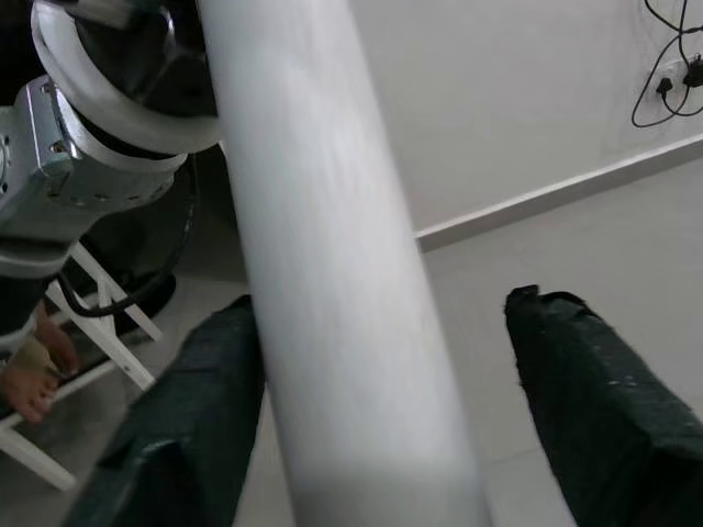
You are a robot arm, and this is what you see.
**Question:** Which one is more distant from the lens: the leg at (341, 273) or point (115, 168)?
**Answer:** Point (115, 168)

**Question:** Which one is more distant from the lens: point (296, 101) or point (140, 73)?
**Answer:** Point (140, 73)

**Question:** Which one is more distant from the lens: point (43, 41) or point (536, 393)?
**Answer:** Point (43, 41)

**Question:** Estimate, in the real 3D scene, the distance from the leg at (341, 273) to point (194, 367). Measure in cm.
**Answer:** 2.9 cm

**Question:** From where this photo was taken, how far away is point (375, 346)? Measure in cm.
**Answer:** 7.9 cm

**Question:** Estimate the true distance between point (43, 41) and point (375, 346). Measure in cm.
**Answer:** 14.3 cm

